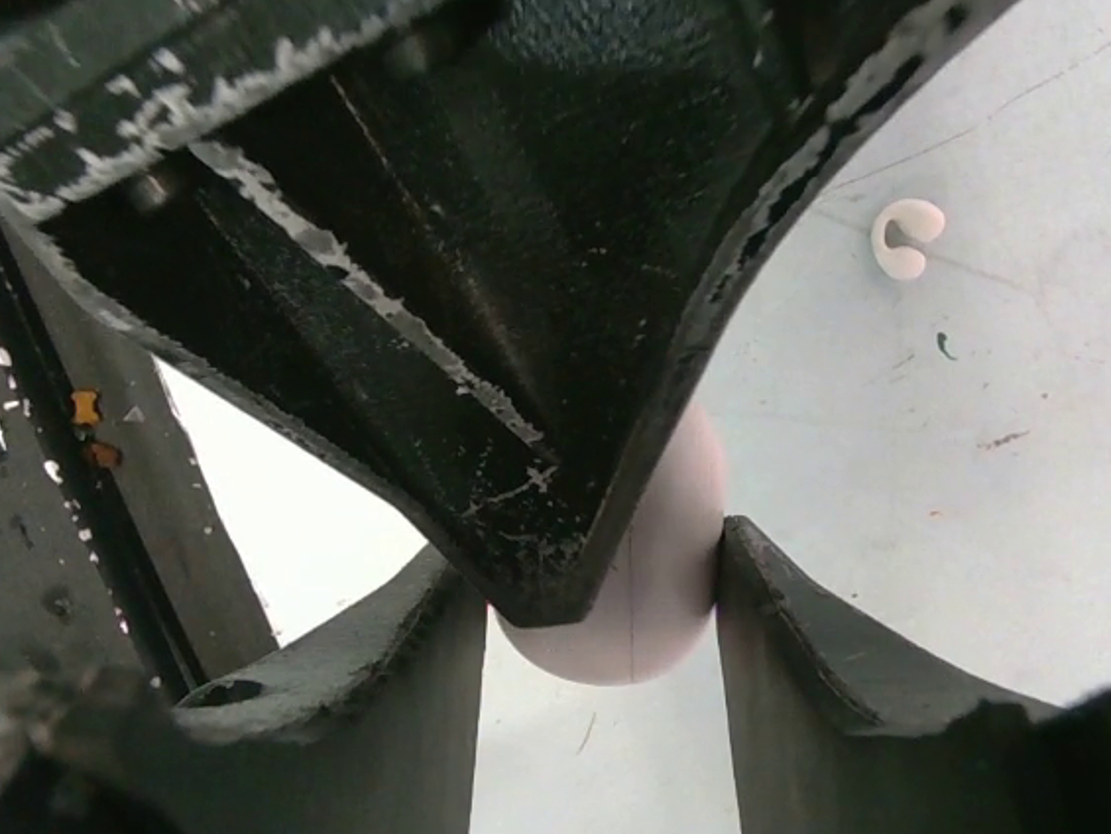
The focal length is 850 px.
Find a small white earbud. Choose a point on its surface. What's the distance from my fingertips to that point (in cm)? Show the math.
Where the fingertips would meet: pixel (602, 532), depth ≈ 14.9 cm
Small white earbud: pixel (921, 221), depth ≈ 29.2 cm
Ahead = object depth - fingertip depth = 29.2 - 14.9 = 14.3 cm
Right of the fingertips ≈ 11.0 cm
Down from the fingertips ≈ -9.0 cm
Straight-line distance = sqrt(ahead^2 + right^2 + down^2) = sqrt(14.3^2 + 11.0^2 + (-9.0)^2) = 20.2 cm
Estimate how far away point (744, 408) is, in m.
0.291
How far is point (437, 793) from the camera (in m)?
0.100
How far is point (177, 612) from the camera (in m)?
0.254
